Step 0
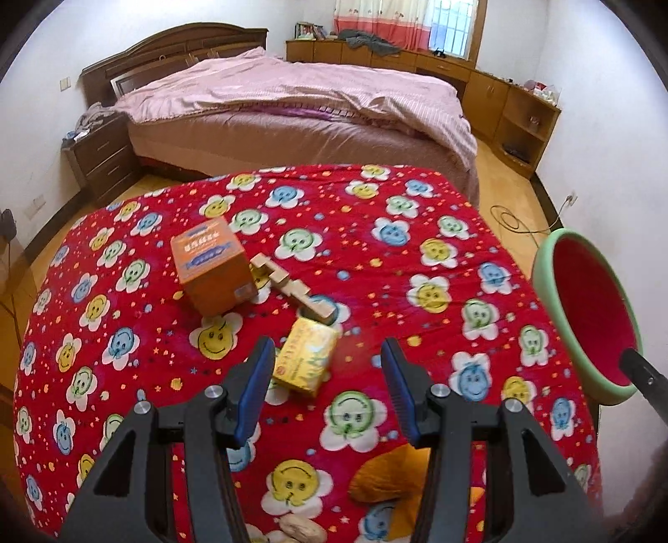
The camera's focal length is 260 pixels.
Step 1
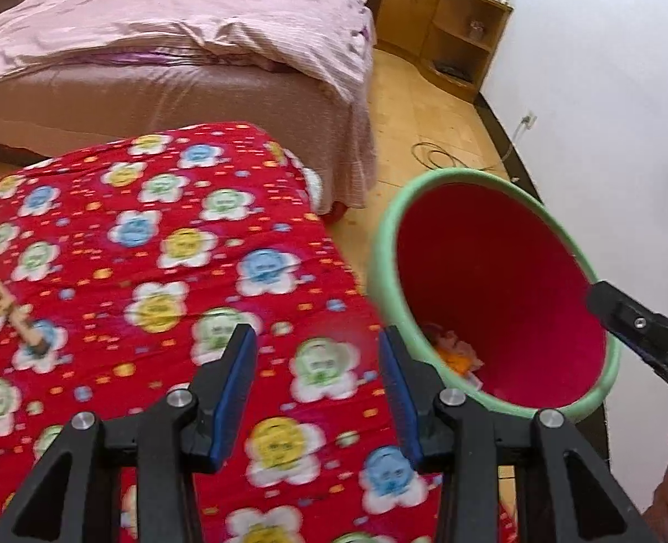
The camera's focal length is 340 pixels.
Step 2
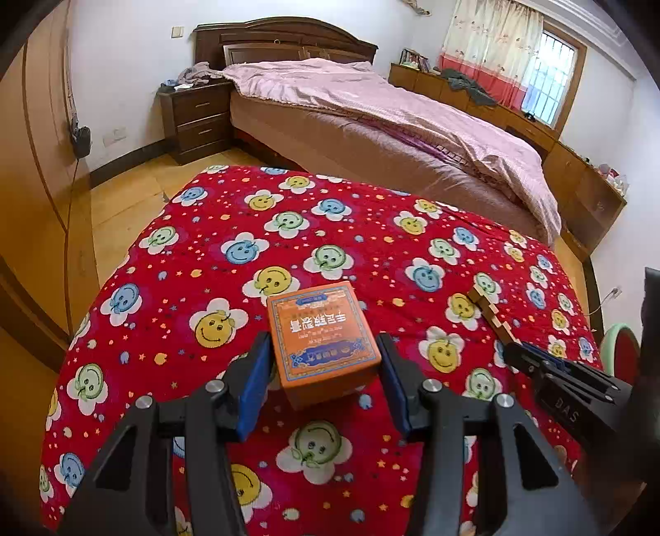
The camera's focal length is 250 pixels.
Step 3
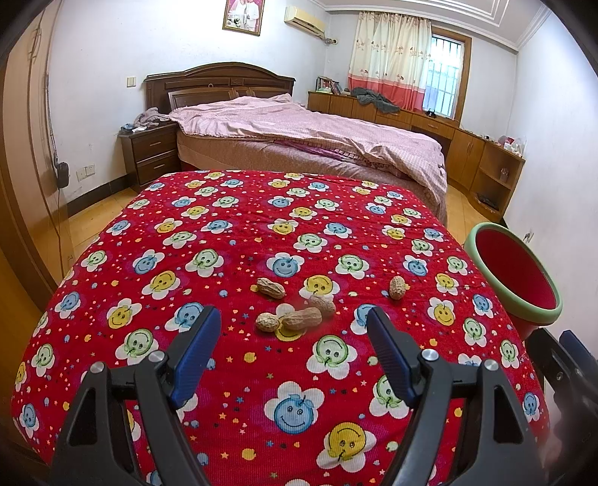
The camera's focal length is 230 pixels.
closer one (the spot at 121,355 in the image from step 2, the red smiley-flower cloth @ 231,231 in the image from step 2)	the spot at 121,355 in the image from step 2
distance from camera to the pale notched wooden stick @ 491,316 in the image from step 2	0.187 metres
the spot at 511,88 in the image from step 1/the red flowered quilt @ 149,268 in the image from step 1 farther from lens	the spot at 511,88 in the image from step 1
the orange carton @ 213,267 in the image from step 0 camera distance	0.138 metres
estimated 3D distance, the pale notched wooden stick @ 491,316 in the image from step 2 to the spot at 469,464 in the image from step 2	0.127 metres
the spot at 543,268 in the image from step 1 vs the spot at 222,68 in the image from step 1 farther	the spot at 222,68 in the image from step 1
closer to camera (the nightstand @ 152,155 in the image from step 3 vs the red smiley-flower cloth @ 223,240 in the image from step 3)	the red smiley-flower cloth
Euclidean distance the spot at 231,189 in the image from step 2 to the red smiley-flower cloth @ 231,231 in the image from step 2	0.074 metres
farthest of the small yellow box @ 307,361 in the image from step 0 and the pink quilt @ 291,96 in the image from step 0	the pink quilt
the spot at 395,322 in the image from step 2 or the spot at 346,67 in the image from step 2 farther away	the spot at 346,67 in the image from step 2
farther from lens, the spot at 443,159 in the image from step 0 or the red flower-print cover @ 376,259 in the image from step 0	the spot at 443,159 in the image from step 0
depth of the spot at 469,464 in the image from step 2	0.109 metres
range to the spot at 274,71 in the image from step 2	1.331 metres
